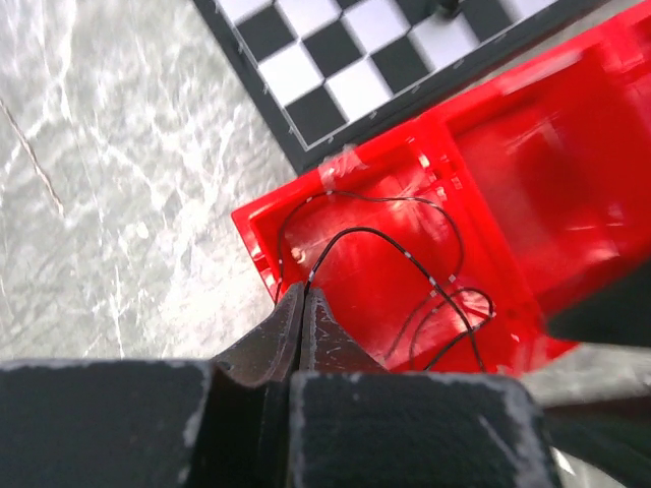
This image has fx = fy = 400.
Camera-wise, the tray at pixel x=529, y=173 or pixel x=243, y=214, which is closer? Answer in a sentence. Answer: When the tray at pixel x=529, y=173 and pixel x=243, y=214 are compared by distance to the camera, the closer is pixel x=243, y=214.
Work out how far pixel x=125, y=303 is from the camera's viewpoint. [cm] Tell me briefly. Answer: Looking through the camera, pixel x=125, y=303 is about 30.5 centimetres away.
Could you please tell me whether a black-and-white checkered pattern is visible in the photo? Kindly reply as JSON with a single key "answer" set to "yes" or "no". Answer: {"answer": "yes"}
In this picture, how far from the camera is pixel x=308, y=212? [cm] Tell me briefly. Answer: The camera sees pixel x=308, y=212 at a depth of 30.1 centimetres.
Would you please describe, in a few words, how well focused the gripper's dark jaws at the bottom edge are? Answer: Somewhat blurry, out of focus
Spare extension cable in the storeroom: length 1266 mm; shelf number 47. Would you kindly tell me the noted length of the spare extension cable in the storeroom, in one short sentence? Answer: The spare extension cable is noted as 1266 mm long.
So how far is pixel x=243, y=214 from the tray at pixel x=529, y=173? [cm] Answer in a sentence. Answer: The real-world distance between pixel x=243, y=214 and the tray at pixel x=529, y=173 is approximately 21.6 centimetres.
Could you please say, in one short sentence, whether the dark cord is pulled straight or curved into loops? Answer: The cord is curved into loops.
